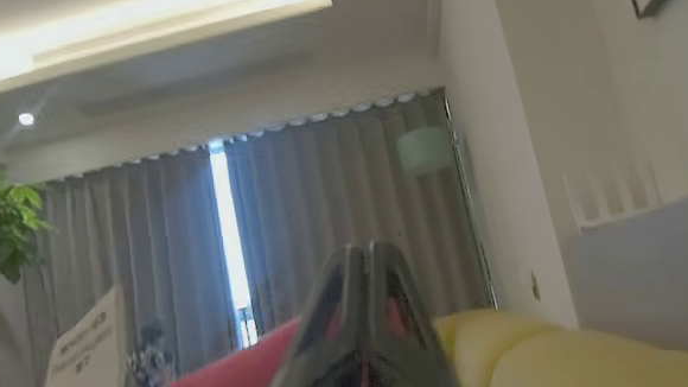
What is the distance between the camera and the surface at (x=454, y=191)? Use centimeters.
It's about 370.6 centimeters away.

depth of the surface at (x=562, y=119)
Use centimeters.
169.2 centimeters.

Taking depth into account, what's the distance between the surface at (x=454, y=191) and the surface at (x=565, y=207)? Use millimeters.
It's about 2061 millimeters.

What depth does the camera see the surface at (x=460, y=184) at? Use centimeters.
The camera is 371.0 centimeters from the surface at (x=460, y=184).

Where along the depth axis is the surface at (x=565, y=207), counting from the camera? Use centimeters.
The depth is 164.7 centimeters.

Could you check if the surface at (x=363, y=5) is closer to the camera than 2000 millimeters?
No

